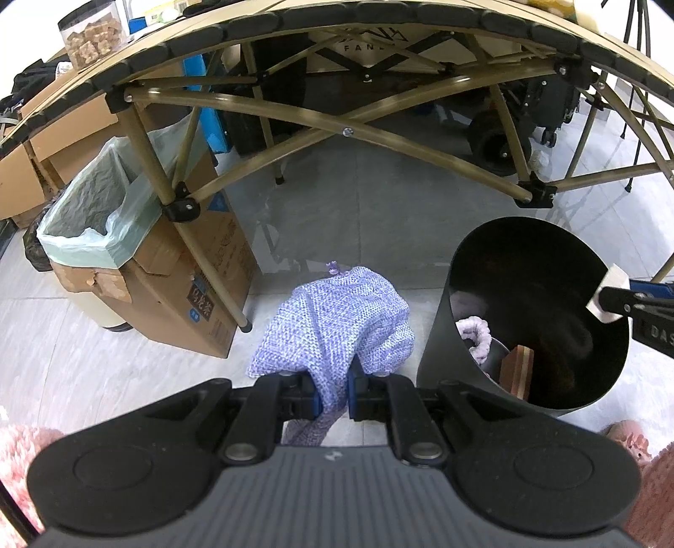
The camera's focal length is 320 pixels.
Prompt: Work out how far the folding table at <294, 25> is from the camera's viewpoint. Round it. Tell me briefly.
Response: 11 cm from the camera.

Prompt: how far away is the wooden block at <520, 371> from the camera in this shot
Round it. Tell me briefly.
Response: Around 41 cm.

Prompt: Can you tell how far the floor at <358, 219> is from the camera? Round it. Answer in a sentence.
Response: That's 70 cm.

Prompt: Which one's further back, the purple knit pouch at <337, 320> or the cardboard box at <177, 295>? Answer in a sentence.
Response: The cardboard box is farther.

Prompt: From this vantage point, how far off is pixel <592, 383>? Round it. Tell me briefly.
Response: 25 cm.

